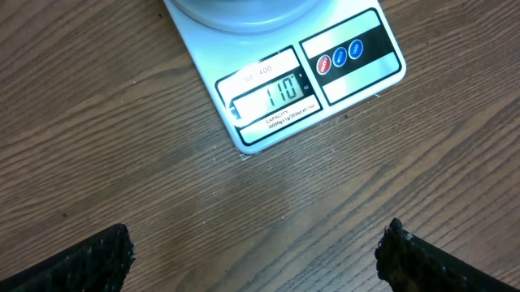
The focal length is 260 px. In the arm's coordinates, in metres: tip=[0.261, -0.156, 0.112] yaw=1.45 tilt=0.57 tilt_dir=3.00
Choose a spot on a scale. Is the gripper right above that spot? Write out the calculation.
Scale: pixel (276, 89)
Where the gripper would land: (257, 205)
Offset right in the image ≈ 0.013 m
Offset up in the image ≈ 0.089 m
Image right, in the arm's axes = (cos(yaw), sin(yaw)) = (cos(1.45), sin(1.45)) = (0.121, 0.993)
Image up, in the arm's axes = (-sin(yaw), cos(yaw)) = (-0.993, 0.121)
Move = offset right · image right + offset up · image up = 0.013 · (0.121, 0.993) + 0.089 · (-0.993, 0.121) = (-0.087, 0.024) m
Target = tip + move = (0.261, -0.156) + (-0.087, 0.024) = (0.174, -0.132) m
Distance to move = √((-0.087)² + 0.024²) = 0.090 m
Lined up (within 0.02 m)? 0.090 ≥ 0.02, so no
